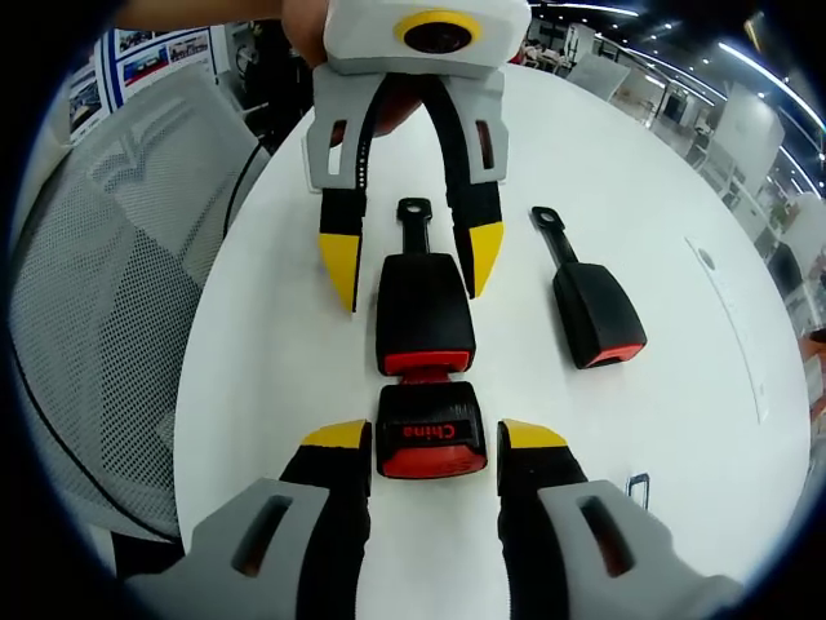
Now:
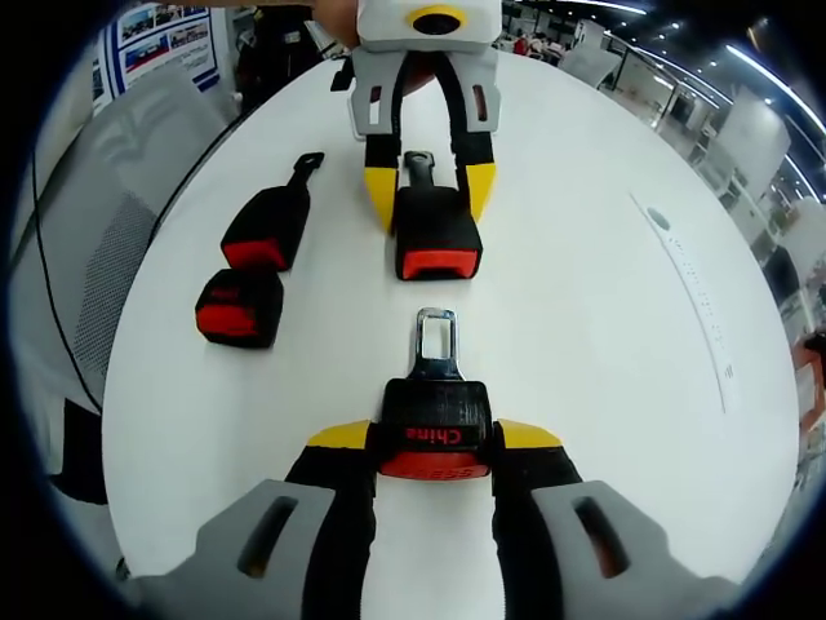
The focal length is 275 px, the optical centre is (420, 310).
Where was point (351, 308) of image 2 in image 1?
[541, 409]
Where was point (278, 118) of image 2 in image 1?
hidden
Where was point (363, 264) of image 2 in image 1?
[536, 358]
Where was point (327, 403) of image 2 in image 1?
hidden
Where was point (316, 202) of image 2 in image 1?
hidden
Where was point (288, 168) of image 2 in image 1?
[385, 217]
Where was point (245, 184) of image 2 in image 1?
hidden
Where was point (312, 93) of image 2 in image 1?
hidden
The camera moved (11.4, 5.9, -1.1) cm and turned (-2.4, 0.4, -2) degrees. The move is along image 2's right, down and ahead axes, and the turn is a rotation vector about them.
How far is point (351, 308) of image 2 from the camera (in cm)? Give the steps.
In image 1: (541, 409)
Lens distortion: too large to triangulate
Depth: about 16.5 cm
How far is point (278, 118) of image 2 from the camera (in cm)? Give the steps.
In image 1: hidden, so can't triangulate
Depth: about 32.9 cm
